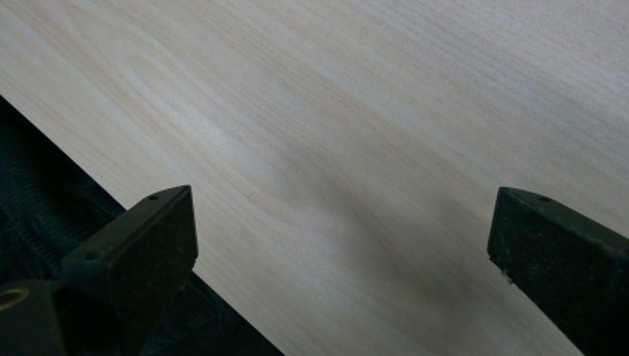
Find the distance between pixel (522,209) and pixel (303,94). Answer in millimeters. 89 millimeters.
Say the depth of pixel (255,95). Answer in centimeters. 14 centimeters.
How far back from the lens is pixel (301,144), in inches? 5 inches.
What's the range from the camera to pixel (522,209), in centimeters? 8 centimeters.
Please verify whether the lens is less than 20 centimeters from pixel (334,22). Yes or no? Yes.
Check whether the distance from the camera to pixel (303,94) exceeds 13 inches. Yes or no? No.
